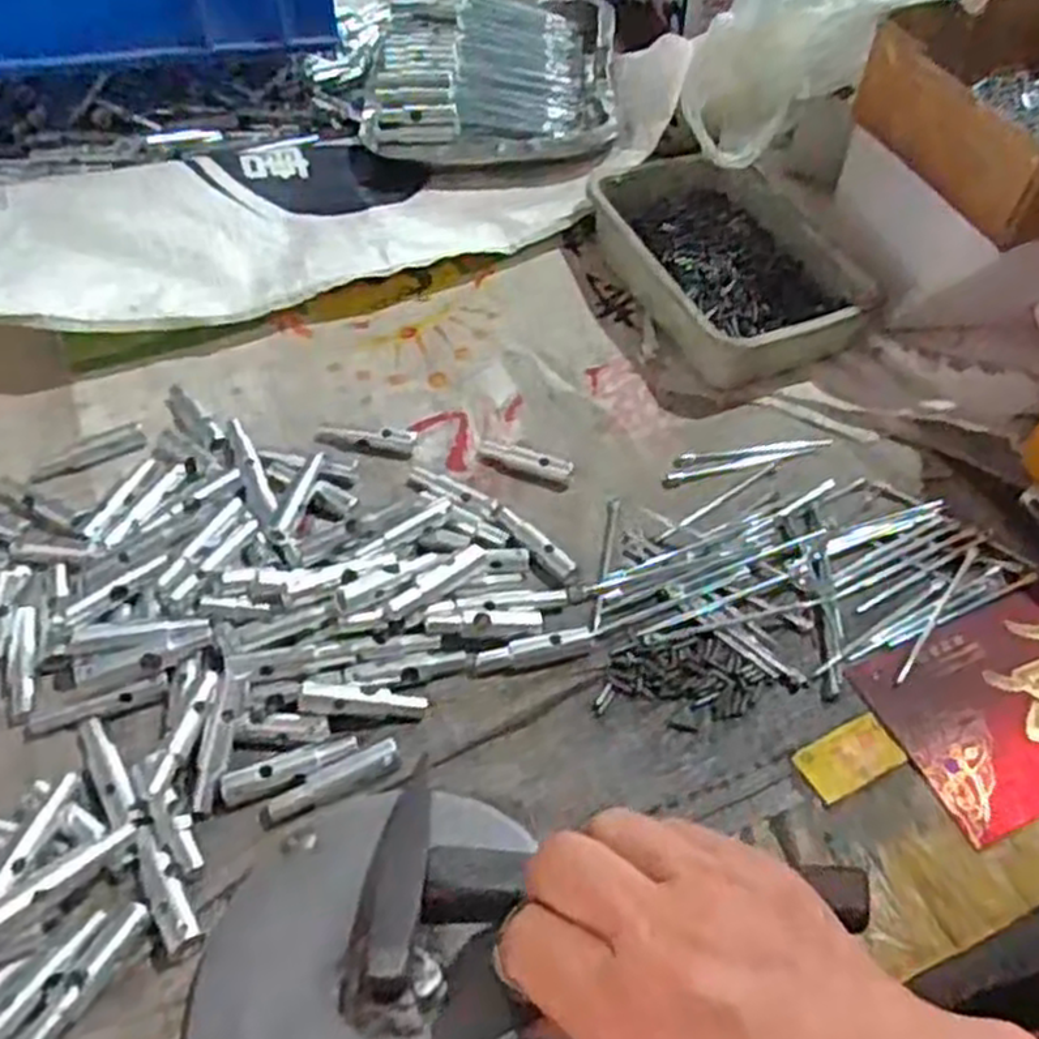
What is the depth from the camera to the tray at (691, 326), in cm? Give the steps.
Edges: (602, 165), (805, 366)
Physical size across the line of sight ~ 17.7 cm
Size in pixels = sqrt((805 - 602)**2 + (366 - 165)**2) = 286 px
Focal length ~ 940 px
Depth = focal length * physical size / size in pixels = 940 * 17.7 / 286 = 58.2 cm
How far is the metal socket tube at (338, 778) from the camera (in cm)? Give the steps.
Edges: (260, 820), (398, 750)
Physical size across the line of sight ~ 5.9 cm
Size in pixels = sqrt((398 - 260)**2 + (820 - 750)**2) = 155 px
Depth = focal length * physical size / size in pixels = 940 * 5.9 / 155 = 35.8 cm
